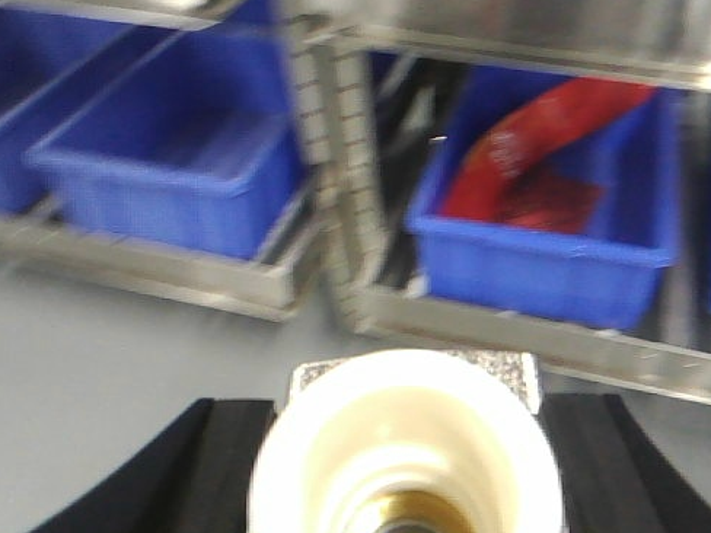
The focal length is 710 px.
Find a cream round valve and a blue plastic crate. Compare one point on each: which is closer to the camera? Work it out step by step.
Cream round valve: pixel (404, 498), depth ≈ 11.6 cm
Blue plastic crate: pixel (595, 277), depth ≈ 99.3 cm
Depths: 11.6 < 99.3
Closer: cream round valve
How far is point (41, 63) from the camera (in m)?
1.533
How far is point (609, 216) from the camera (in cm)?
119.7
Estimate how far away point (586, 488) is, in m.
0.095
